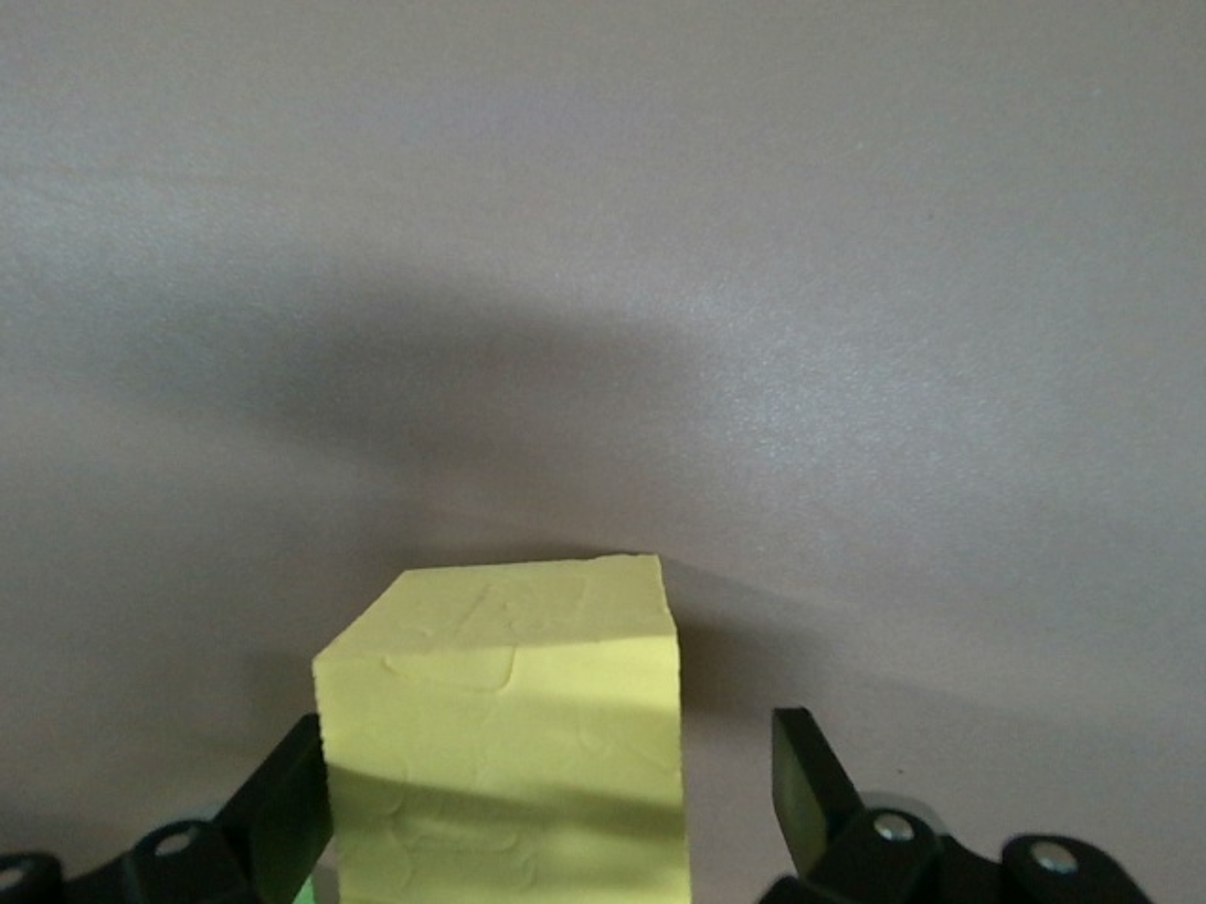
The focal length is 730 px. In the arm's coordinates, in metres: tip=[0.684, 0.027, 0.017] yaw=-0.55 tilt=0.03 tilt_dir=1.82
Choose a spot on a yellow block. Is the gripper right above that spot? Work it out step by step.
Yellow block: at (507, 735)
Going straight down, the gripper lands at: (559, 720)
Error right in the picture ~ -0.005 m
Error up in the picture ~ 0.017 m (as if seen from straight overhead; perspective puts the point's pixel below the landing spot)
Picture right, in the arm's axes = (cos(yaw), sin(yaw)) = (cos(-0.55), sin(-0.55)) = (0.853, -0.523)
Picture up, in the arm's axes = (-sin(yaw), cos(yaw)) = (0.523, 0.853)
Move = error right * picture right + error up * picture up = -0.005 * (0.853, -0.523) + 0.017 * (0.523, 0.853) = (0.005, 0.017) m
Target = tip + move = (0.684, 0.027) + (0.005, 0.017) = (0.689, 0.044) m
Length of the move = sqrt(0.005**2 + 0.017**2) = 0.018 m
Lined up (within 0.02 m)? 0.018 < 0.02, so yes
